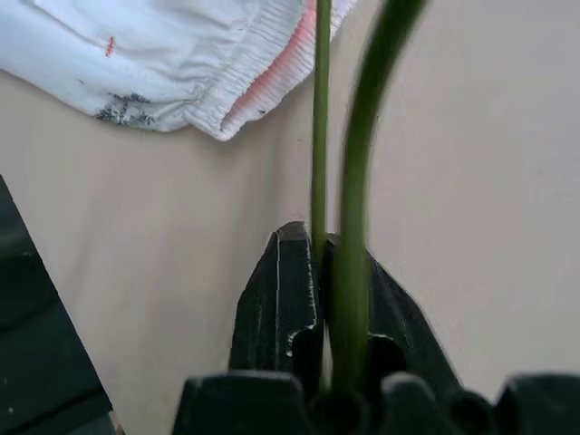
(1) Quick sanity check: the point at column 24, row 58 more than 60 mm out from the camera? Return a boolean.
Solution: True
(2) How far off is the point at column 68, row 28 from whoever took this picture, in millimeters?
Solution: 155 mm.
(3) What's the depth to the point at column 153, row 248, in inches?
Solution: About 6.9 in from the camera.
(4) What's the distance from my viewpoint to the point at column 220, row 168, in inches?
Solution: 7.2 in, roughly.
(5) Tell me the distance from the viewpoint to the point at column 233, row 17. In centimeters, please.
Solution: The depth is 17.2 cm.
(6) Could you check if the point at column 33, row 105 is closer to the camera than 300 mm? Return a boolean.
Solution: True
